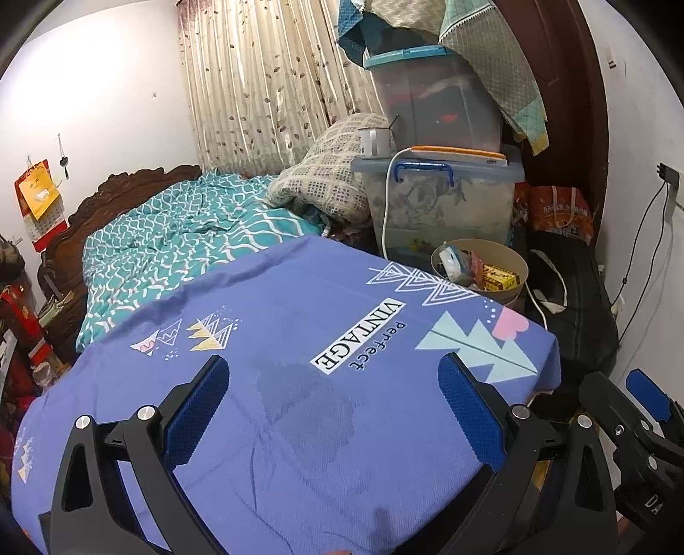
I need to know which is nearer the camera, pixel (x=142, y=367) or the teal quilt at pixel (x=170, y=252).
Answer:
Pixel (x=142, y=367) sits closer.
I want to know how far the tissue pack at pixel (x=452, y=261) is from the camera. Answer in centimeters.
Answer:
Around 43.8 centimeters.
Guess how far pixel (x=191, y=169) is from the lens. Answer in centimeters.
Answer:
Maybe 200.6 centimeters.
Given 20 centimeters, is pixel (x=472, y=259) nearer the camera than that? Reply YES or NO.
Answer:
NO
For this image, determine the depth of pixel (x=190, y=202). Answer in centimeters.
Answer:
Maybe 165.4 centimeters.
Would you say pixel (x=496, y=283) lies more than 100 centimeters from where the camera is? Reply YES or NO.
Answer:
NO
